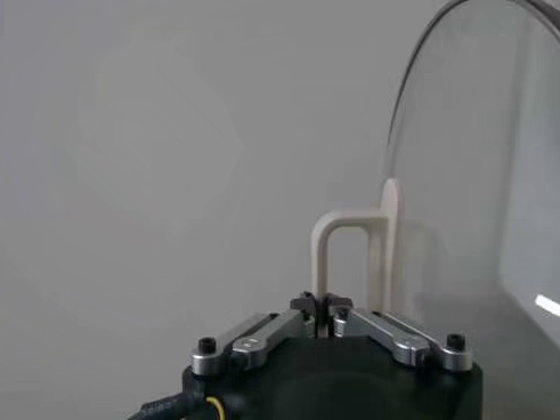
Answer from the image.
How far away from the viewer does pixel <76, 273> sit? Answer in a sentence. That's 26.6 inches.
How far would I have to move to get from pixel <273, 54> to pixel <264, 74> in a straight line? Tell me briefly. About 1.2 inches, straight-line.
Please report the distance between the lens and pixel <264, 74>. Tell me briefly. 21.3 inches.
